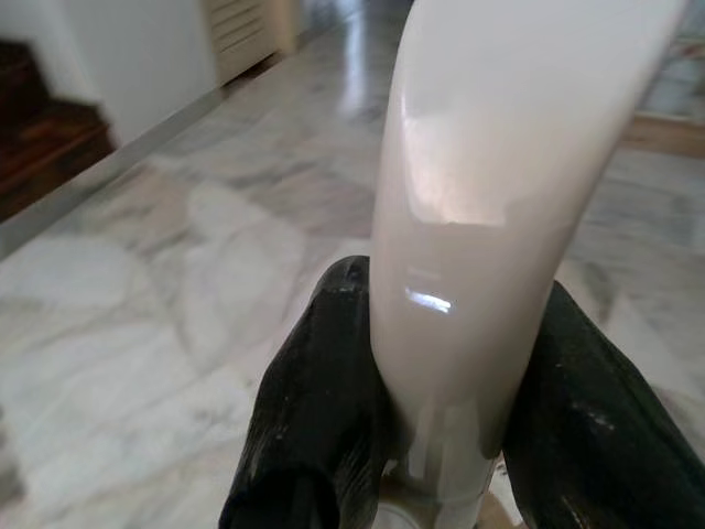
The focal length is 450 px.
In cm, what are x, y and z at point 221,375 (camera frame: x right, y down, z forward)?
(-28.5, 24.3, 94.1)

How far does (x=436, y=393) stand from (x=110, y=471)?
0.955 metres

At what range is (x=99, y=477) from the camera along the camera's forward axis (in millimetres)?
803

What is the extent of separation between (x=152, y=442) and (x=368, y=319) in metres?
0.934

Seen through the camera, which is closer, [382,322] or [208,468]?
[382,322]

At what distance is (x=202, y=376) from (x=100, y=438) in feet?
0.693

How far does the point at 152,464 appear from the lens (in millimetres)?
815

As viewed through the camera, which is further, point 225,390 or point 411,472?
point 225,390

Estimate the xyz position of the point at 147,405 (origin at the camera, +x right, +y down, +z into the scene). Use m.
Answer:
(-0.424, 0.292, 0.894)

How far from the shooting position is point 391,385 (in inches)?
2.39

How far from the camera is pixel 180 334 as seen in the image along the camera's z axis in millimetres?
1025

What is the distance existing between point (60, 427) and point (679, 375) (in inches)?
49.42

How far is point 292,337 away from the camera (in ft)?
0.218

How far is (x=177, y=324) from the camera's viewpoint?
3.428ft

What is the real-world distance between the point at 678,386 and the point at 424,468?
1.079 meters

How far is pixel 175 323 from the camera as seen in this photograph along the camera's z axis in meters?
1.048

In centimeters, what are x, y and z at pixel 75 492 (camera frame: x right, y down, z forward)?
(-50.3, 41.3, 78.9)

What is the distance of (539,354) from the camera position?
0.061 m

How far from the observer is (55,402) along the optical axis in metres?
0.900

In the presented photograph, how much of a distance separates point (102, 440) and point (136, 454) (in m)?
0.078
